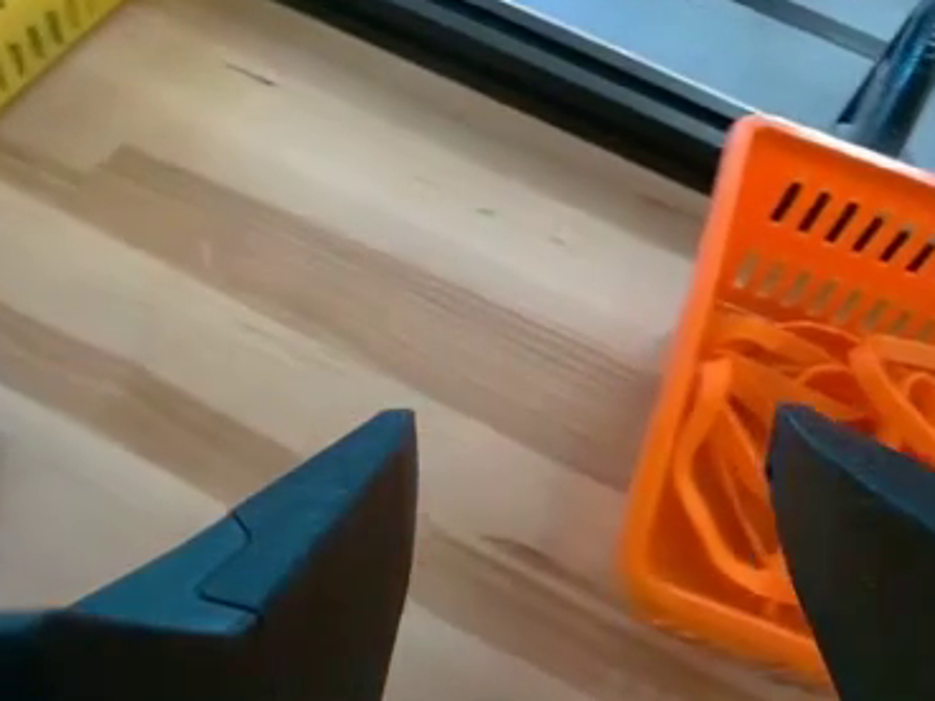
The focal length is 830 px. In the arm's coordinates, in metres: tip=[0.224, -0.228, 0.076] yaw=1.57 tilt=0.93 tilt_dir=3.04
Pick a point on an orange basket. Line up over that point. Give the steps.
Orange basket: pixel (857, 247)
Where the gripper would land: (524, 593)
Offset right in the image ≈ 0.079 m
Offset up in the image ≈ 0.078 m
Image right, in the arm's axes = (cos(yaw), sin(yaw)) = (cos(1.57), sin(1.57)) = (0.001, 1.000)
Image up, in the arm's axes = (-sin(yaw), cos(yaw)) = (-1.000, 0.001)
Move = offset right × image right + offset up × image up = 0.079 × (0.001, 1.000) + 0.078 × (-1.000, 0.001) = (-0.078, 0.079) m
Target = tip + move = (0.224, -0.228) + (-0.078, 0.079) = (0.146, -0.149) m
Distance to move = √((-0.078)² + 0.079²) = 0.111 m
Already lined up (within 0.02 m)? 0.111 ≥ 0.02, so no
